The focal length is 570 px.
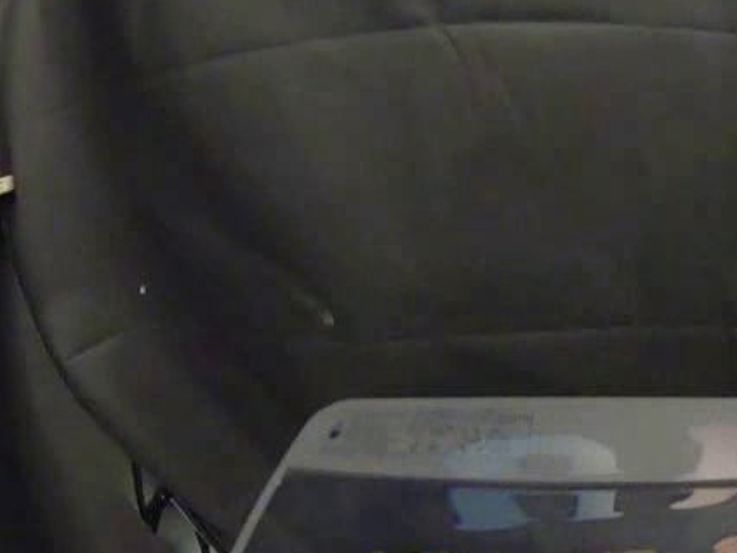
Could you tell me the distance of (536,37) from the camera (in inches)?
14.97

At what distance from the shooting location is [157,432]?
2.067ft

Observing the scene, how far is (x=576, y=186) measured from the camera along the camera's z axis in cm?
42.0

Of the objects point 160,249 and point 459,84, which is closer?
point 459,84

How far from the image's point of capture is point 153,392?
0.604 meters

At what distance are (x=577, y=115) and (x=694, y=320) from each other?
23.1 cm

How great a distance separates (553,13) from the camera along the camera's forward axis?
36.9 centimetres

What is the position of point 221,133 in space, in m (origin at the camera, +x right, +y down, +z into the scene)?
(-0.134, -0.138, 0.465)

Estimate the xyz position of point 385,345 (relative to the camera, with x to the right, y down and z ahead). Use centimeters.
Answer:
(1.4, 7.0, 51.4)

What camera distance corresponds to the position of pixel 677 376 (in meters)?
0.453

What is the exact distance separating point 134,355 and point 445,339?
347 mm

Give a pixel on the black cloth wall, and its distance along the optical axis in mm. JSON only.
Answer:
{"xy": [548, 188], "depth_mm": 426}

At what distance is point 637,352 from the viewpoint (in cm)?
45.9

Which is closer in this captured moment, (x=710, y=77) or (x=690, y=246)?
(x=710, y=77)

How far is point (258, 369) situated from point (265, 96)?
0.288 metres

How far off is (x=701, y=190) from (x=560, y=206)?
0.116m

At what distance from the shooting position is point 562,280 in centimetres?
45.4
